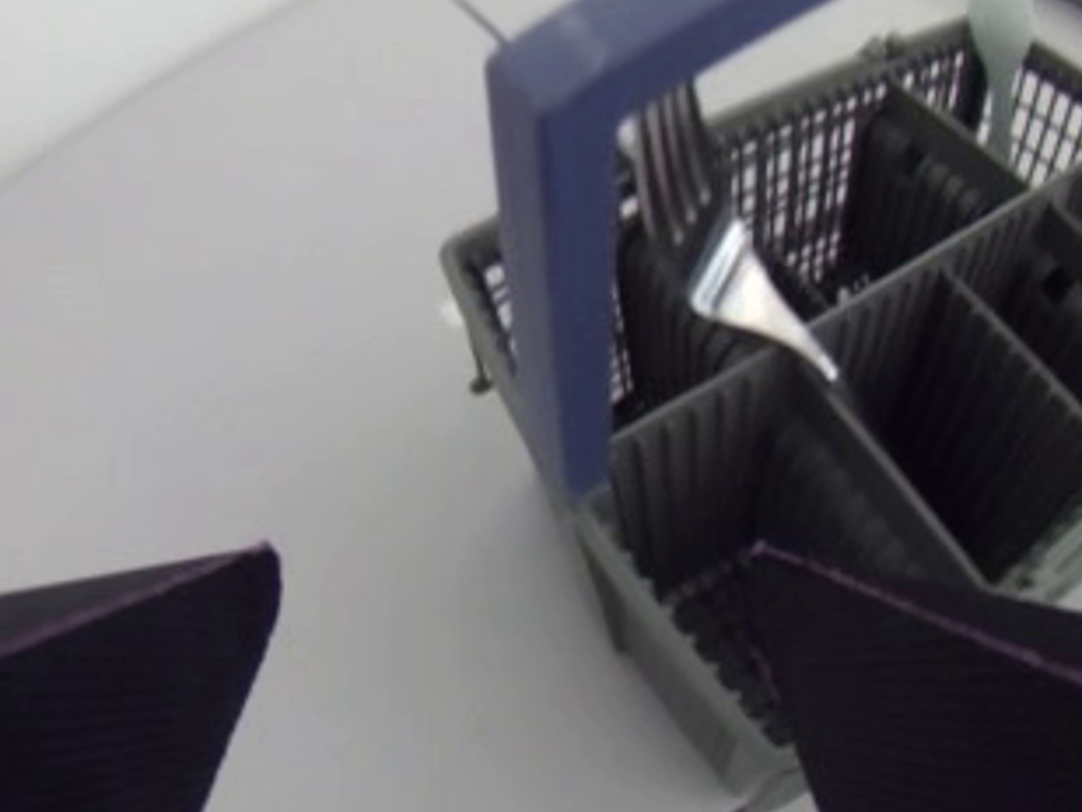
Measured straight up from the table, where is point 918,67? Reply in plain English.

Its height is 0.108 m.

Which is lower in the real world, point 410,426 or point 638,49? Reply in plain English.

Point 410,426 is lower.

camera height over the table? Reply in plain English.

The camera is at 0.260 m.

